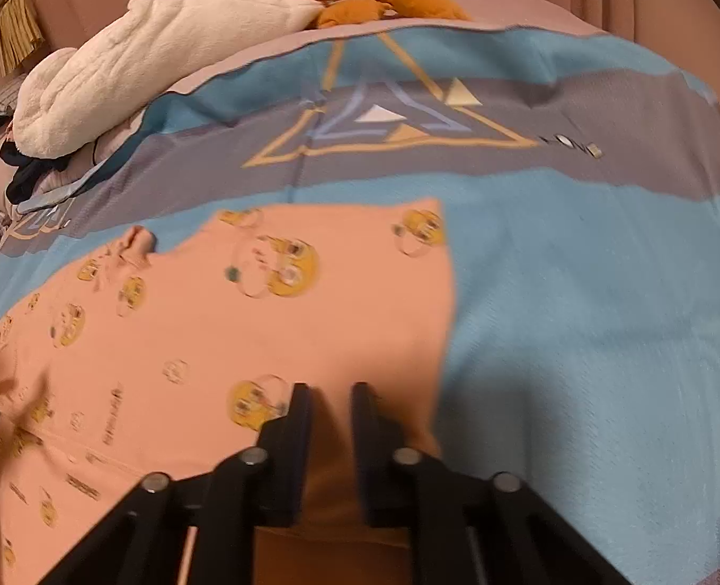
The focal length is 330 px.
The vector from the surface at [470, 114] to the surface at [264, 483] has a length of 29 cm.
The vector from the surface at [497, 387] to the surface at [313, 107] has a length of 29 cm.
The vector from the surface at [158, 113] to the surface at [189, 471] has a length of 38 cm.
Given the surface at [417, 257] and the surface at [264, 483], the farther one from the lens is the surface at [417, 257].
